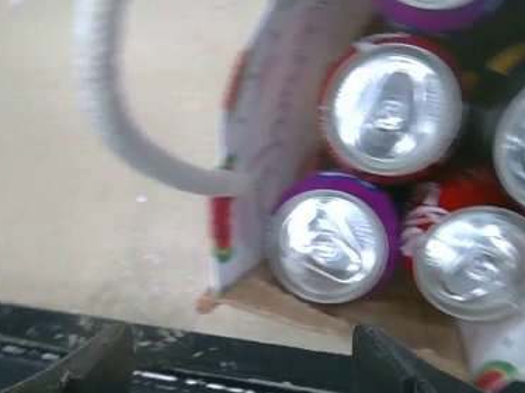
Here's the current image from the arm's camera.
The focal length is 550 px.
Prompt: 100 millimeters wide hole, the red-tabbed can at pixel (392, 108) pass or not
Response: yes

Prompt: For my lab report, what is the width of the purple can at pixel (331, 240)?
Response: I'd put it at 61 millimeters.

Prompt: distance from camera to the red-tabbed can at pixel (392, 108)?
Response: About 232 millimeters.

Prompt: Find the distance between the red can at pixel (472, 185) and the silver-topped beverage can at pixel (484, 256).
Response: They're about 31 millimeters apart.

